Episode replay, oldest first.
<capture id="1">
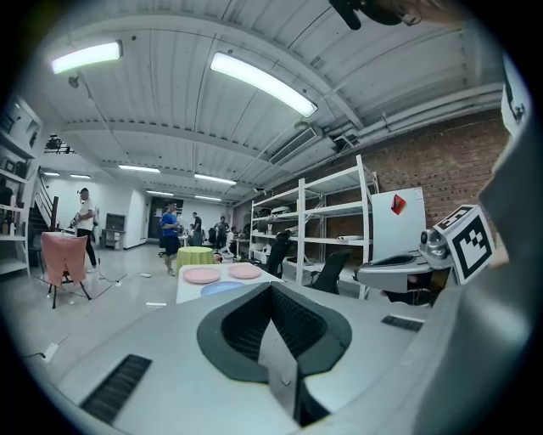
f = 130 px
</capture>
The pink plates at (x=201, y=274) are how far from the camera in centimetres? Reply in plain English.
The pink plates at (x=201, y=274) have a depth from the camera of 74.4 cm.
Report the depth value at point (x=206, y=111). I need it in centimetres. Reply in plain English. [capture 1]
The camera sees point (x=206, y=111) at a depth of 159.2 cm.
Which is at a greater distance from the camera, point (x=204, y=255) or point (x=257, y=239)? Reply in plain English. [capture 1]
Looking at point (x=204, y=255) and point (x=257, y=239), the one further back is point (x=257, y=239).
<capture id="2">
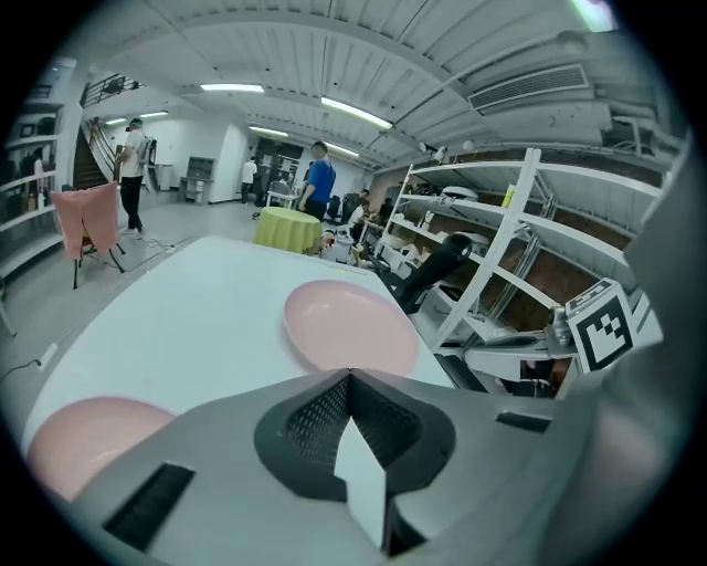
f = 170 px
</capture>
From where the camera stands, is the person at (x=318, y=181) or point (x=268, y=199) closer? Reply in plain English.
Checking the person at (x=318, y=181) against point (x=268, y=199), the one with less depth is the person at (x=318, y=181).
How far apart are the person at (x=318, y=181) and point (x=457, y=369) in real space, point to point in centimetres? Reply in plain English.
The vector from the person at (x=318, y=181) to point (x=457, y=369) has a length of 223.5 cm.
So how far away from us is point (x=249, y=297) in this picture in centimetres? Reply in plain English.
Point (x=249, y=297) lies at roughly 28.7 cm from the camera.
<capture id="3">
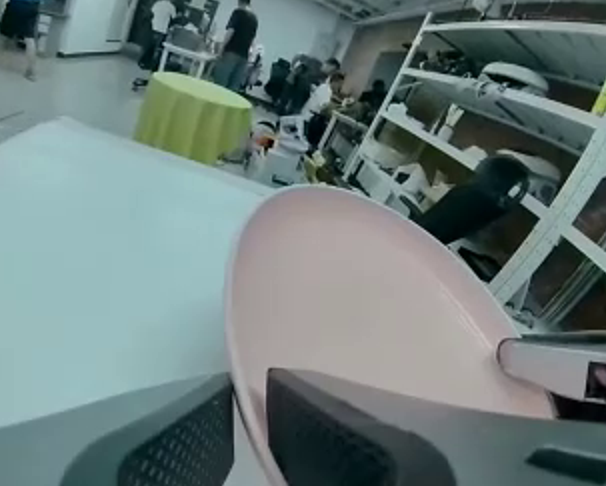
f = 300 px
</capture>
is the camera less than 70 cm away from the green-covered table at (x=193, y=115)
no
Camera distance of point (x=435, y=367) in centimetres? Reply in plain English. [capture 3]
By my estimate, point (x=435, y=367) is 20.1 cm from the camera.
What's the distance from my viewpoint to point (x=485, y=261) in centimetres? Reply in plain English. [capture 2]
By my estimate, point (x=485, y=261) is 105.6 cm from the camera.
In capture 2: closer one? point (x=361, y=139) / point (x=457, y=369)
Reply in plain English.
Of point (x=361, y=139) and point (x=457, y=369), the lower depth value goes to point (x=457, y=369).
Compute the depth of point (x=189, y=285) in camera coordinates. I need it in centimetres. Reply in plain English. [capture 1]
From where the picture was taken, point (x=189, y=285) is about 60.2 cm away.
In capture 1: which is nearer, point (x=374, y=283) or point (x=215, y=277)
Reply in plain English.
When point (x=374, y=283) and point (x=215, y=277) are compared by distance to the camera, the closer is point (x=374, y=283).
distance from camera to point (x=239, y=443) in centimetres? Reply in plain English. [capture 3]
The camera sees point (x=239, y=443) at a depth of 19.5 cm.
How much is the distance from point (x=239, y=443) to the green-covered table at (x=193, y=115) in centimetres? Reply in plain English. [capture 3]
The estimated distance from the green-covered table at (x=193, y=115) to point (x=239, y=443) is 149.1 cm.
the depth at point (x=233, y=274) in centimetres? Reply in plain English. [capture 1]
The z-distance from the camera to point (x=233, y=274) is 82.8 cm.
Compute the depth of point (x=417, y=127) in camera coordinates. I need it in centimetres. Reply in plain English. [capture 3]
Point (x=417, y=127) sits 212.0 cm from the camera.
